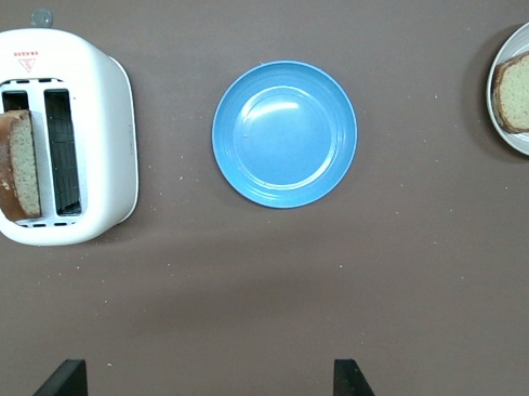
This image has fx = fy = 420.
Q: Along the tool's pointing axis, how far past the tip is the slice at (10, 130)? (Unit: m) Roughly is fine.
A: 0.22 metres.
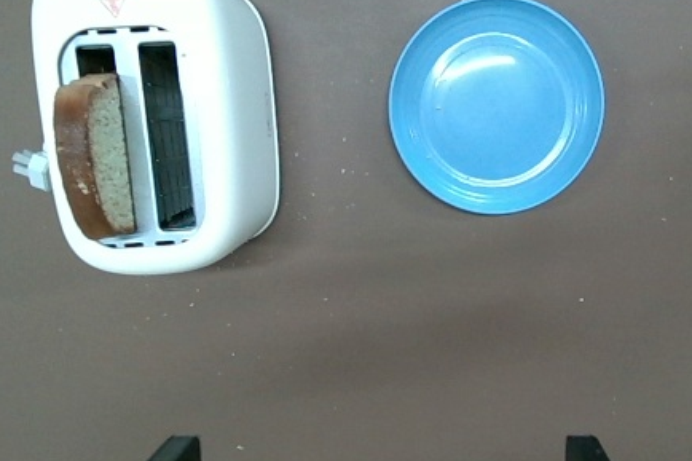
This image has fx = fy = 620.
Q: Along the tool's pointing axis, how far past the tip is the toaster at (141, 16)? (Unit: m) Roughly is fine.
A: 0.26 metres.
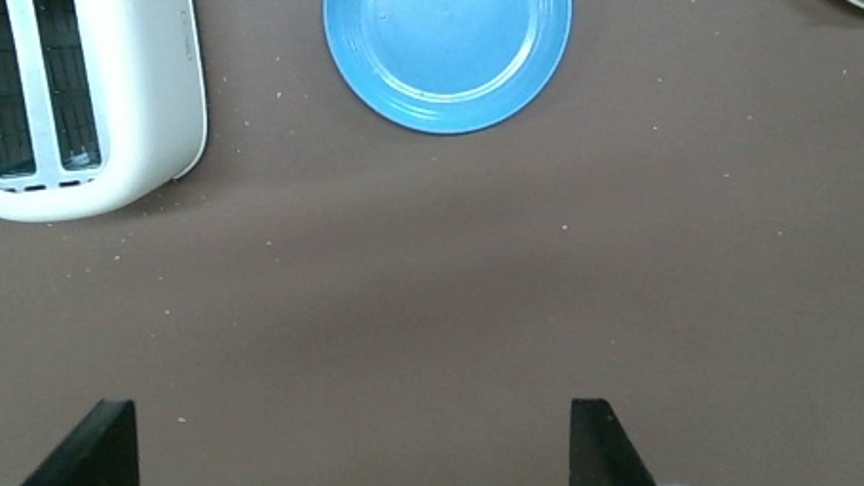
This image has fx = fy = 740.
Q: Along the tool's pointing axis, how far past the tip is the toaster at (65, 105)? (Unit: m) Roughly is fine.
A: 0.32 metres.
